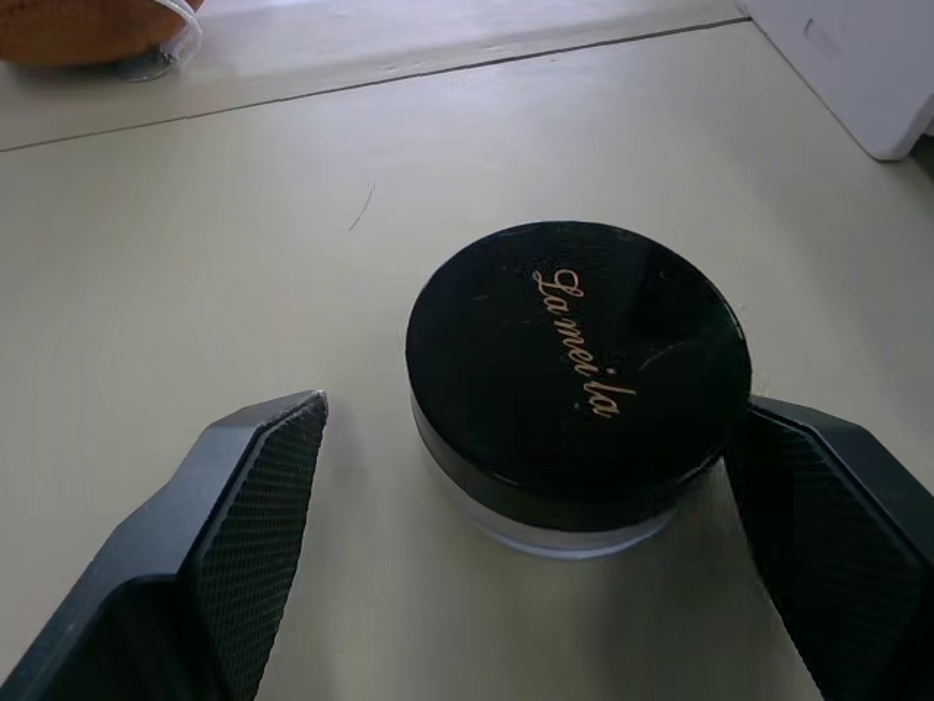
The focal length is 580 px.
<question>I'm curious how wide the loose compact at (x=577, y=374) is.</question>
<answer>0.05 m.</answer>
<question>please estimate depth for the loose compact at (x=577, y=374)</question>
<answer>0.08 m.</answer>
